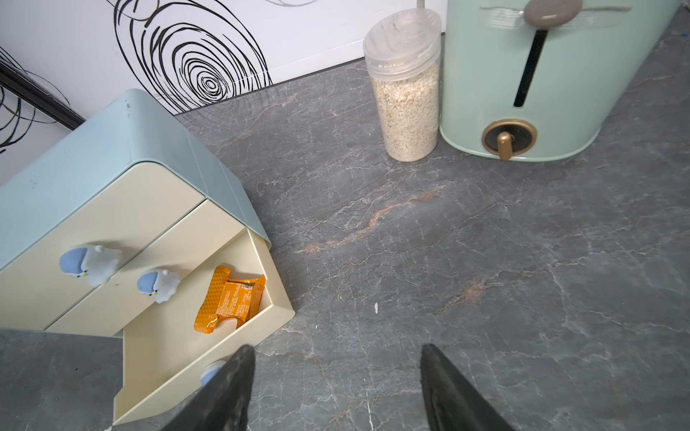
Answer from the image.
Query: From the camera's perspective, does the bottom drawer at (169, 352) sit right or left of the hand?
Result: Left
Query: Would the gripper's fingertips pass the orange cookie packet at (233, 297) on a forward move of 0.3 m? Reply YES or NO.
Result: YES
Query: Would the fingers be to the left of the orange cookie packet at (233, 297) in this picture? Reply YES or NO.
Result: NO
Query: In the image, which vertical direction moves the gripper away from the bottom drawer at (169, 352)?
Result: Up
